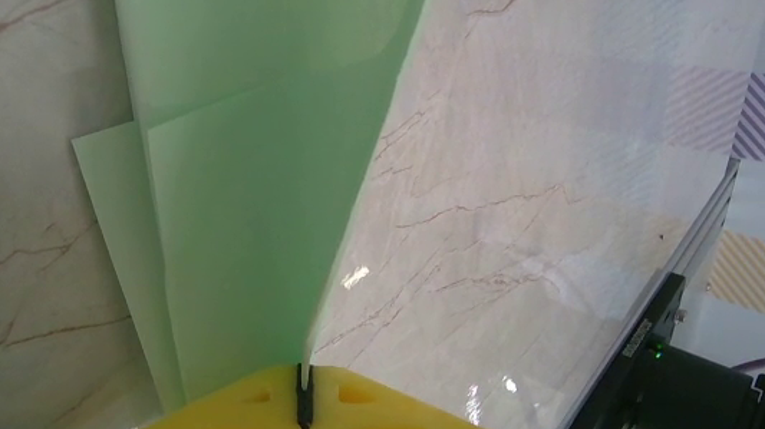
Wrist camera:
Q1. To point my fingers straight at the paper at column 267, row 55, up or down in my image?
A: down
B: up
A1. B

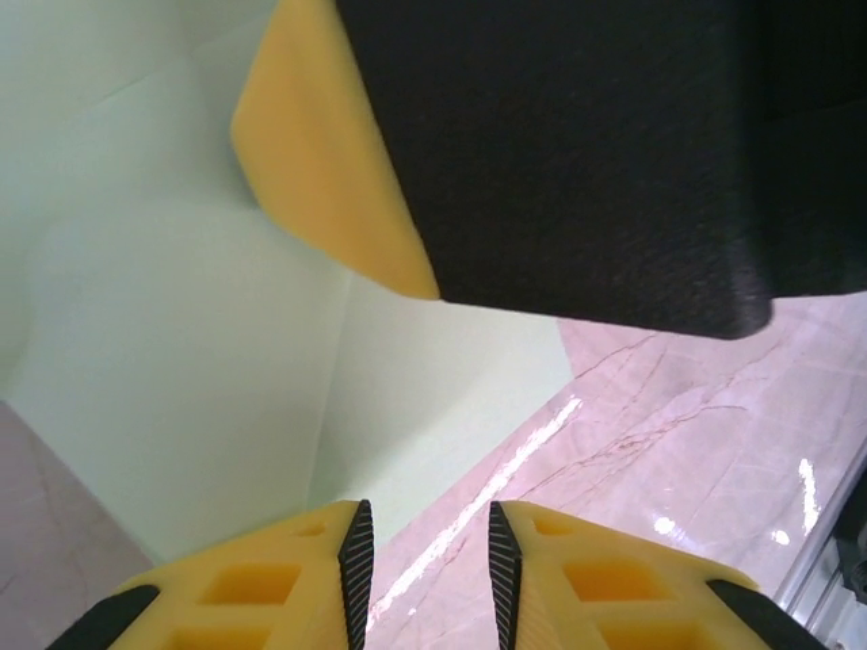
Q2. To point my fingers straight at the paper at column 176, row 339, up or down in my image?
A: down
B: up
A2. B

